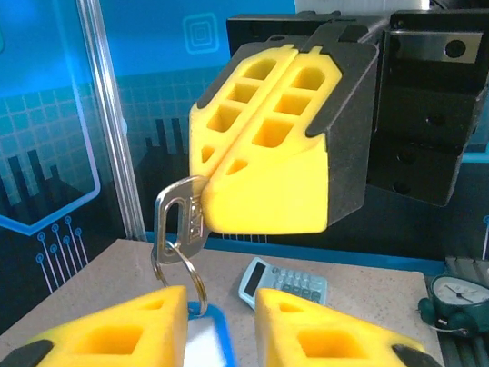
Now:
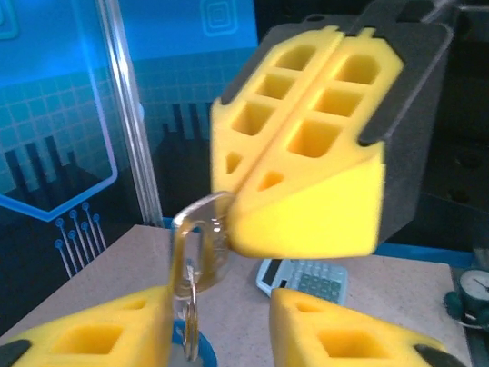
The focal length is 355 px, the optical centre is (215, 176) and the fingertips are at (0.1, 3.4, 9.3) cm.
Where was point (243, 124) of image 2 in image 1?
[216, 124]
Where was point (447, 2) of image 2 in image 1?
[379, 27]
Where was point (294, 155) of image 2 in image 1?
[256, 146]
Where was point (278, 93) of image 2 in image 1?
[245, 98]
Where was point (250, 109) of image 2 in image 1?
[222, 111]
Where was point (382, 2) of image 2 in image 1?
[328, 26]
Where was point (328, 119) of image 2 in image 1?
[283, 117]
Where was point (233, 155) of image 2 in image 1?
[207, 148]
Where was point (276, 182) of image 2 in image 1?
[241, 167]
